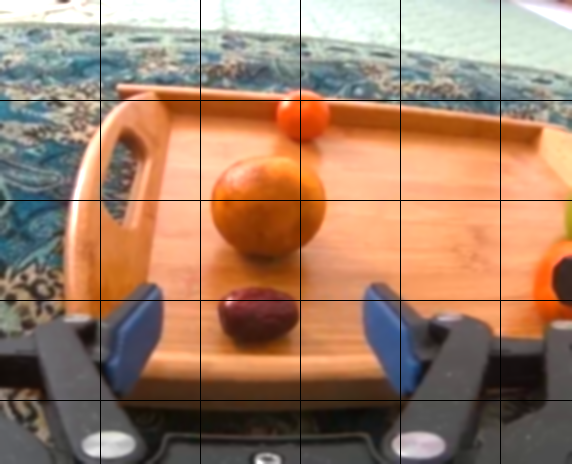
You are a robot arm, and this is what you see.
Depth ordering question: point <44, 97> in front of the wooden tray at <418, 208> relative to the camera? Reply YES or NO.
NO
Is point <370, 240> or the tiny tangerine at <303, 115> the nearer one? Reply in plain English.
Closer: point <370, 240>
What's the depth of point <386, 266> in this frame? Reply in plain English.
Estimated at 10.3 inches.
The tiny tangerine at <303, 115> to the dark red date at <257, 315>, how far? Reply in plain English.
approx 7.2 inches
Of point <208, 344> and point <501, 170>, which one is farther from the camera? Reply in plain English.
Point <501, 170> lies farther out.
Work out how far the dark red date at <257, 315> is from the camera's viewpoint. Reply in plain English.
Approximately 7.9 inches.
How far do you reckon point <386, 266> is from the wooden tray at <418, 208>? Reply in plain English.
I'd say 2.5 inches.
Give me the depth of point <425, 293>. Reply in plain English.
9.8 inches, roughly.
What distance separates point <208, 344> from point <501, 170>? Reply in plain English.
approx 10.4 inches
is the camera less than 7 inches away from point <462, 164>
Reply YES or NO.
NO
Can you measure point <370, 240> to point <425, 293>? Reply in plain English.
Approximately 1.8 inches.
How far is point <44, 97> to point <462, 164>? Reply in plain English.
About 12.8 inches apart.
